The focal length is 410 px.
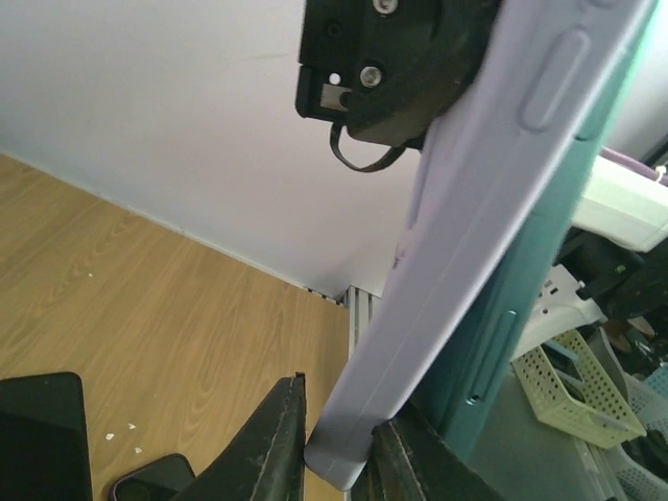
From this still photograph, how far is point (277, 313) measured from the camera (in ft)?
2.163

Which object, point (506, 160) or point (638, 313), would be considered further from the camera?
point (638, 313)

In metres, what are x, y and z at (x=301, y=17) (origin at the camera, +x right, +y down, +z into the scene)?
(-0.043, -0.325, 0.555)

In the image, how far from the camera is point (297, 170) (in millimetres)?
679

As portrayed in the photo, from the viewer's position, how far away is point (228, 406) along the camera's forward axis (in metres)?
0.497

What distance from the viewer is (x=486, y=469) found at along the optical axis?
62.9 centimetres

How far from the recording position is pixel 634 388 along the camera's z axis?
3.503ft

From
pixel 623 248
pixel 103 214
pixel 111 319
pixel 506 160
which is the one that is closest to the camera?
pixel 506 160

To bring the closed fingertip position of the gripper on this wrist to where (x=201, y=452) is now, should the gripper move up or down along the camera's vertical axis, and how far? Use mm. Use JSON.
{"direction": "down", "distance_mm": 181}

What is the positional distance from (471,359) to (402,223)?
26.44 inches

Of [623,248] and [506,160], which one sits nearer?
[506,160]

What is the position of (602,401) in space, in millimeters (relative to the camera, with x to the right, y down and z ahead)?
(562, 305, 842)

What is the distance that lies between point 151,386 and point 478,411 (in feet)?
1.554

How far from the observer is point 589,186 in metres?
0.300

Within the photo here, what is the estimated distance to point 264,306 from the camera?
65.8 cm

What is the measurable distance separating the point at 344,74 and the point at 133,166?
24.86 inches

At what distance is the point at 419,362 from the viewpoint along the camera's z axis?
0.215ft

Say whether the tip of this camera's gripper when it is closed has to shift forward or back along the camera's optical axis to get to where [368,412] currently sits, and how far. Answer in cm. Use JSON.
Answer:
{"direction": "back", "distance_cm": 2.2}

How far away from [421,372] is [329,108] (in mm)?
123

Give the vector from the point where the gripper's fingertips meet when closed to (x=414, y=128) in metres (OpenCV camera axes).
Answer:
(0.023, -0.071, 0.024)

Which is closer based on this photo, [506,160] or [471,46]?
[506,160]

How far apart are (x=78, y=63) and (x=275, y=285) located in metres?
0.447

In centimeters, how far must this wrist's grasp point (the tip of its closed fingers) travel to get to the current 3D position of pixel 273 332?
54.3

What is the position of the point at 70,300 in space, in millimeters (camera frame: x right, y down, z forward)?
(-321, 55, 497)

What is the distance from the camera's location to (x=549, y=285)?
0.414 meters

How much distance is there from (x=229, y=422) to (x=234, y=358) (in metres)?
0.092

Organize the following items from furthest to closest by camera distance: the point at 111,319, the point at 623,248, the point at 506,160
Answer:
the point at 111,319 → the point at 623,248 → the point at 506,160
